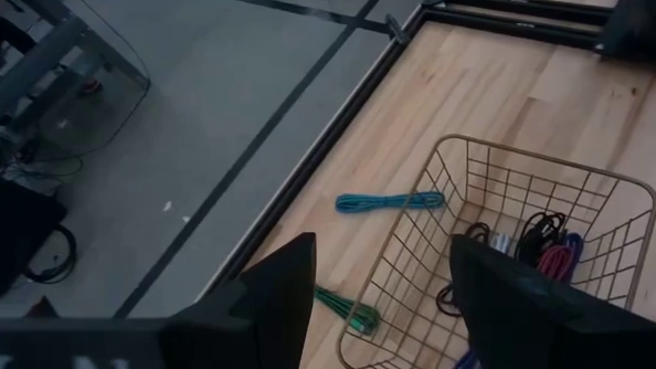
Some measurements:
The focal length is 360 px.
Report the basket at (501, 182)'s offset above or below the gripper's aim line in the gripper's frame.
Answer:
3.8 in down
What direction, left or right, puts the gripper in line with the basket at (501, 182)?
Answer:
Right
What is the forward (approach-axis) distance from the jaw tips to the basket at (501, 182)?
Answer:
13.8 in
